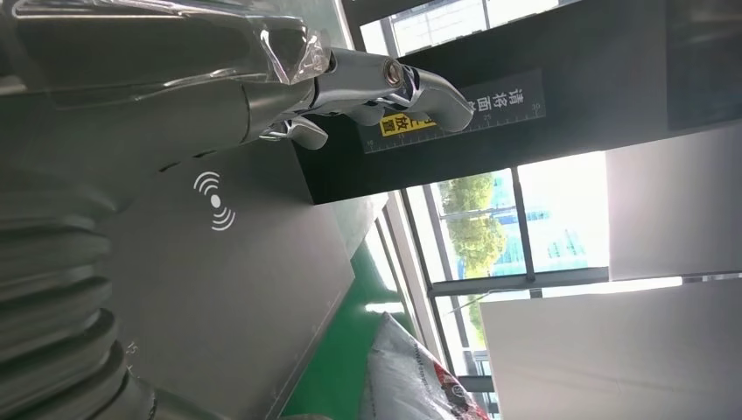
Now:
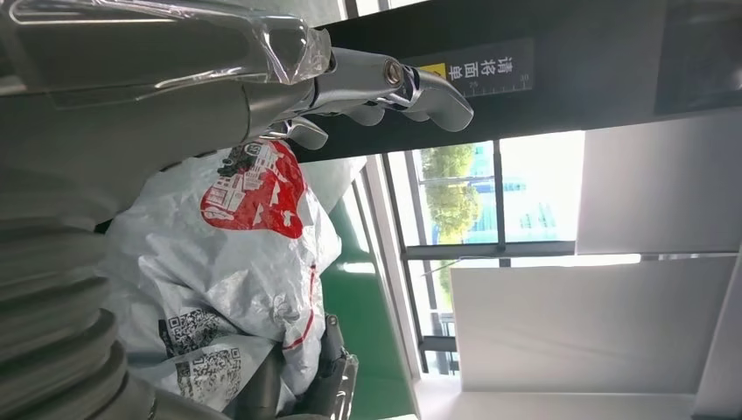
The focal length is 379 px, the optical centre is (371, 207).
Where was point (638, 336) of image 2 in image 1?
[691, 366]
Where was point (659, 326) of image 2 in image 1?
[714, 354]
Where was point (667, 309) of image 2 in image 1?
[719, 334]
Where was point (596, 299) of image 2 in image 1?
[638, 327]
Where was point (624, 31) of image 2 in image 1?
[628, 55]
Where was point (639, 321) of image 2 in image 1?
[689, 349]
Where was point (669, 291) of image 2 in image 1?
[719, 315]
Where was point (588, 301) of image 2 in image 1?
[630, 329]
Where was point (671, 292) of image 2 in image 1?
[721, 316]
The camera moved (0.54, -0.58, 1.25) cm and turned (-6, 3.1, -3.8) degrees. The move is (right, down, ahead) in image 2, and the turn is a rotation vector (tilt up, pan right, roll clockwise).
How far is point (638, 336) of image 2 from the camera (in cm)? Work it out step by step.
Same point in image 1: (691, 366)
Lens distortion: small
Corrected for the turn = (691, 366) rotated by (6, -3.1, 3.8) degrees = (637, 334)
Parallax in y = 334 - 336 = -2 px, too small to triangulate
Depth by eye ~ 186.4 cm
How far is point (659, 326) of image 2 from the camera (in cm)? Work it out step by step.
Same point in image 1: (714, 354)
Lens distortion: small
Corrected for the turn = (714, 354) rotated by (6, -3.1, 3.8) degrees = (659, 324)
Parallax in y = 324 - 326 = -2 px, too small to triangulate
Depth by eye ~ 183.7 cm
